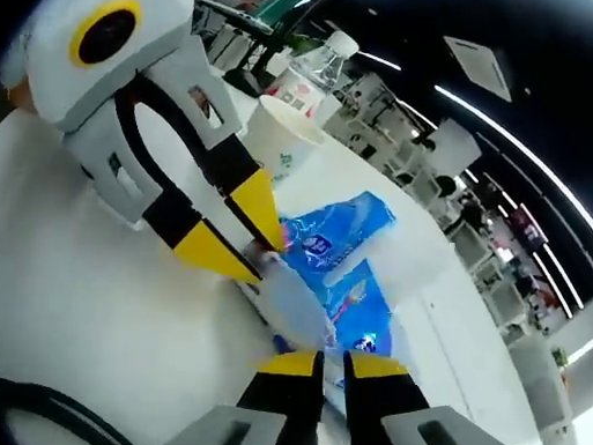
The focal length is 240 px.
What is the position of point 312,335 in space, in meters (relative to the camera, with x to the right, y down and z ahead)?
(0.008, 0.064, 0.129)

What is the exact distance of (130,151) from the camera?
0.317 ft

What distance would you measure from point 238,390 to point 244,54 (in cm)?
167.7

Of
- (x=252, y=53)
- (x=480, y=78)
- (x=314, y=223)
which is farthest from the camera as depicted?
(x=480, y=78)

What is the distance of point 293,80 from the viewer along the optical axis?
219mm

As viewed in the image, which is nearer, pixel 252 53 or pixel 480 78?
pixel 252 53

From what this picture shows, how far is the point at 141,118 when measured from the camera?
21.4 centimetres

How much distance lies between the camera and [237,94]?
17.39 inches

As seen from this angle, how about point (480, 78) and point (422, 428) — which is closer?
point (422, 428)

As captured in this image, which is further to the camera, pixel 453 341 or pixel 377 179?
pixel 377 179

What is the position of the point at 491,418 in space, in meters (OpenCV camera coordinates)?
(0.322, 0.333, 0.211)

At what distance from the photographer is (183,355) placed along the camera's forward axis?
10.8cm

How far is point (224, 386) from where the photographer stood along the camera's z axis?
109 millimetres

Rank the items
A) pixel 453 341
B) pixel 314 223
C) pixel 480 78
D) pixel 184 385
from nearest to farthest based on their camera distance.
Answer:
pixel 184 385 → pixel 314 223 → pixel 453 341 → pixel 480 78

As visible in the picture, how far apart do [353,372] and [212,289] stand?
103 mm

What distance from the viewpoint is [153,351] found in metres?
0.099

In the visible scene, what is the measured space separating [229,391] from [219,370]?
0.043 feet

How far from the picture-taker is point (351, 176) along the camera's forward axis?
1.751ft

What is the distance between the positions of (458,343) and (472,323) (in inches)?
7.14

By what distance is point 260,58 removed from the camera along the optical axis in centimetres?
72.4

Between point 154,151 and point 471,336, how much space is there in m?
0.607

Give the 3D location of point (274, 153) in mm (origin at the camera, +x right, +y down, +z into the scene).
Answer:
(-18, -56, 194)

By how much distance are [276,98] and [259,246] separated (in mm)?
148
